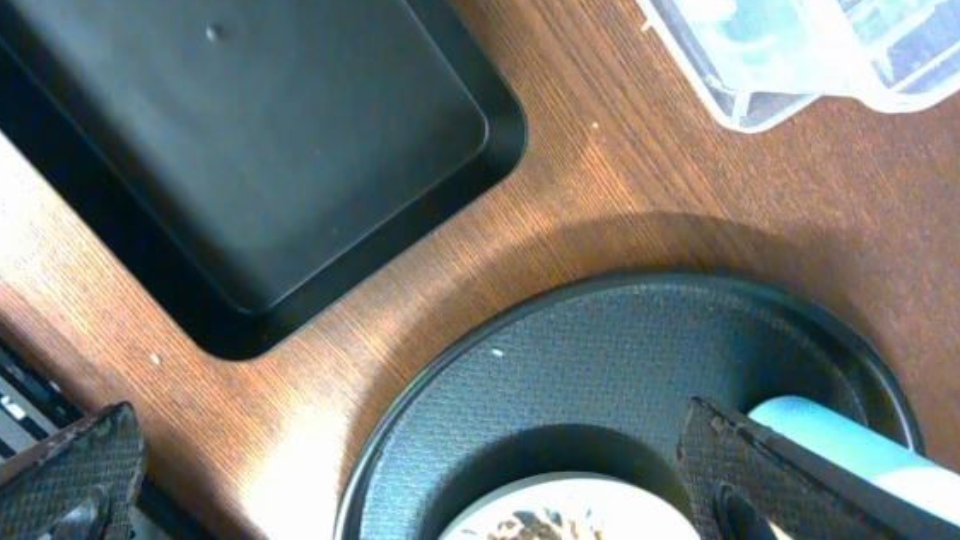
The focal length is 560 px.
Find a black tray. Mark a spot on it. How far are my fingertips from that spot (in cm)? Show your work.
Where the fingertips would meet: at (411, 430), depth ≈ 9.5 cm
Black tray: at (554, 395), depth ≈ 32.7 cm
Forward = object depth - fingertip depth = 32.7 - 9.5 = 23.2 cm
Right of the fingertips ≈ 8.2 cm
Down from the fingertips ≈ 6.1 cm
Straight-line distance = √(forward² + right² + down²) = √(23.2² + 8.2² + 6.1²) = 25.4 cm
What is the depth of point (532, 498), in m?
0.321
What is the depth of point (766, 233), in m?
0.318
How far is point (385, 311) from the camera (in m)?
0.311
